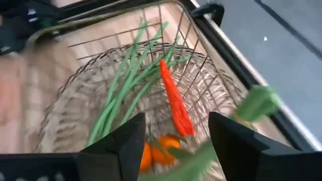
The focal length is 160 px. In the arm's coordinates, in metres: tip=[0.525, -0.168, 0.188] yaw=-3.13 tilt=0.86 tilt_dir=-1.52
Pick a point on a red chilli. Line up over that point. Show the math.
Red chilli: at (174, 101)
Going straight down, the gripper lands at: (176, 149)
Error right in the picture ≈ 0.000 m
Error up in the picture ≈ 0.064 m
Picture right, in the arm's axes = (cos(yaw), sin(yaw)) = (cos(-3.13), sin(-3.13)) = (-1.000, -0.012)
Picture up, in the arm's axes = (-sin(yaw), cos(yaw)) = (0.012, -1.000)
Move = error right · picture right + error up · picture up = 0.000 · (-1.000, -0.012) + 0.064 · (0.012, -1.000) = (0.001, -0.064) m
New position = tip + move = (0.525, -0.168) + (0.001, -0.064) = (0.526, -0.232) m
Length of the move = √(0.001² + (-0.064)²) = 0.064 m
Already lined up (within 0.02 m)? 0.064 ≥ 0.02, so no
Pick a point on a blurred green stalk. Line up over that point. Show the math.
Blurred green stalk: at (254, 102)
Going straight down, the gripper lands at: (176, 149)
Error right in the picture ≈ 0.065 m
Error up in the picture ≈ 0.020 m
Picture right, in the arm's axes = (cos(yaw), sin(yaw)) = (cos(-3.13), sin(-3.13)) = (-1.000, -0.012)
Picture up, in the arm's axes = (-sin(yaw), cos(yaw)) = (0.012, -1.000)
Move = error right · picture right + error up · picture up = 0.065 · (-1.000, -0.012) + 0.020 · (0.012, -1.000) = (-0.065, -0.021) m
New position = tip + move = (0.525, -0.168) + (-0.065, -0.021) = (0.460, -0.189) m
Length of the move = √((-0.065)² + (-0.021)²) = 0.068 m
Already lined up (within 0.02 m)? 0.068 ≥ 0.02, so no
